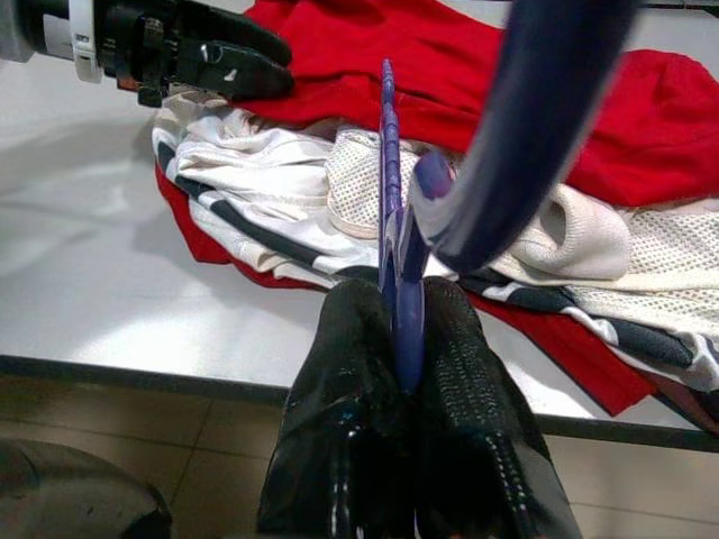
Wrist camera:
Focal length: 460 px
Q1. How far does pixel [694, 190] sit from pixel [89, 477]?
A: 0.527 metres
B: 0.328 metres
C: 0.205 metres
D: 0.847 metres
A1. A: 0.527 metres

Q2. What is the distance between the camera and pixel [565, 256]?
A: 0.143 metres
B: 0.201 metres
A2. B: 0.201 metres

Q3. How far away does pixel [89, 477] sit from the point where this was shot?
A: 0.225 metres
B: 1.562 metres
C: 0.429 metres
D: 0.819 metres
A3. C: 0.429 metres

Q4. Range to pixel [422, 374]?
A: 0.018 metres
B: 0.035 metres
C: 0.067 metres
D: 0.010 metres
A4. C: 0.067 metres

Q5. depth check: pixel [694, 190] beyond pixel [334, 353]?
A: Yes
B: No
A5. A: Yes

